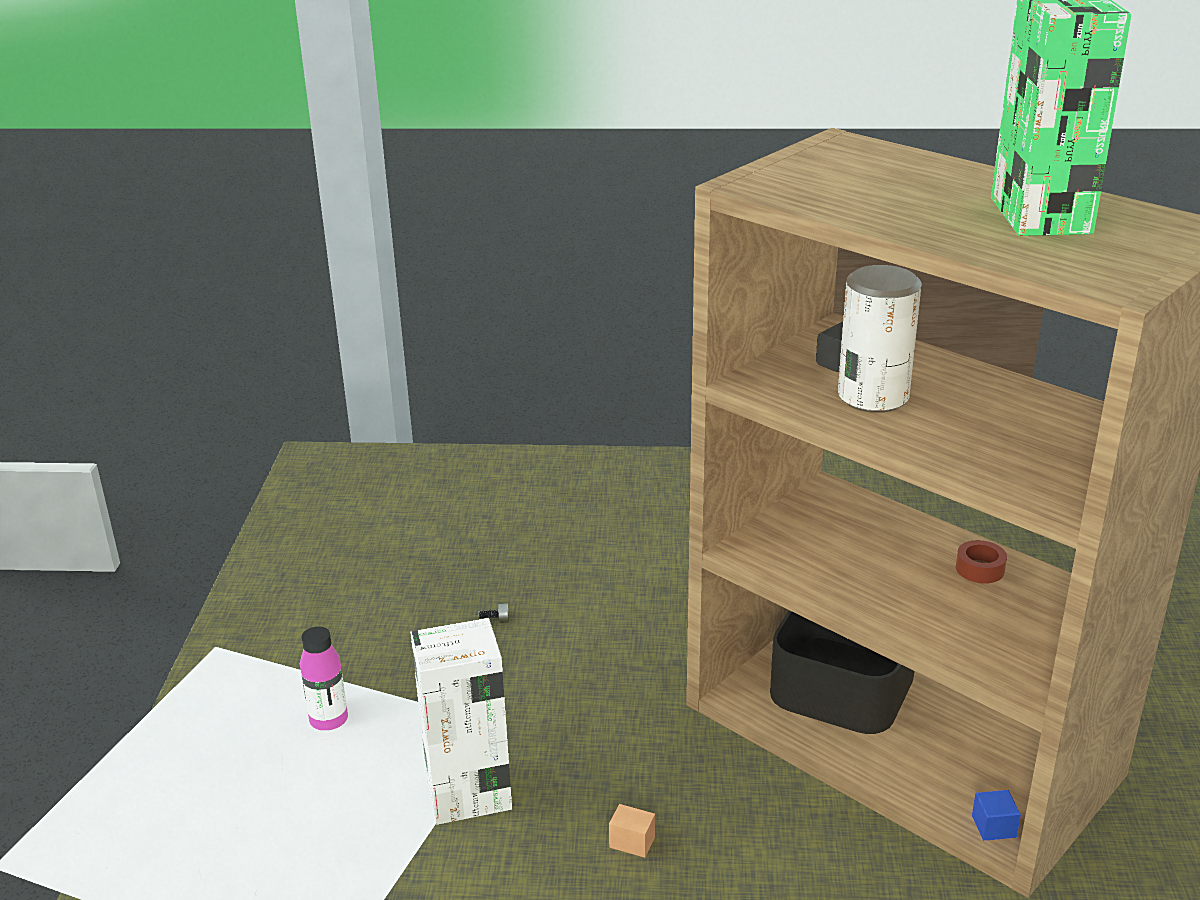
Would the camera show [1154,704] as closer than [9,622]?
Yes

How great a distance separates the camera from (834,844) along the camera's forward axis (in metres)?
1.371

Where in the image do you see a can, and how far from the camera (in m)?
(878,338), 1.239 m

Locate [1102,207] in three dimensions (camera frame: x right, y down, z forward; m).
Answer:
(0.426, -0.206, 1.181)

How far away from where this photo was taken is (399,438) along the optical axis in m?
3.131

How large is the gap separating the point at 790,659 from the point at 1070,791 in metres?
0.313

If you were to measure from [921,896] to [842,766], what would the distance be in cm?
16.6

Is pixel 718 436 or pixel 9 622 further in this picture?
pixel 9 622

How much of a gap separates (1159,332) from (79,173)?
499.6 cm

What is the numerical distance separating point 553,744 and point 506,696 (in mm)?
96

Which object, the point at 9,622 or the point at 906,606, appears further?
the point at 9,622

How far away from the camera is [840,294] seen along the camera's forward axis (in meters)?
2.895

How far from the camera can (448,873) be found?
1.349 m

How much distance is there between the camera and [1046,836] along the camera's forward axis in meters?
1.284

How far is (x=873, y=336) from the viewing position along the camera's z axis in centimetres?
124.0

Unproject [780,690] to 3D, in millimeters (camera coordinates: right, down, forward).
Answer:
(195, 260, 1508)

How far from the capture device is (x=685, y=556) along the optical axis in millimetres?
1797

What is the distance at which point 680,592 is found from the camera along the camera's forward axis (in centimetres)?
173.1
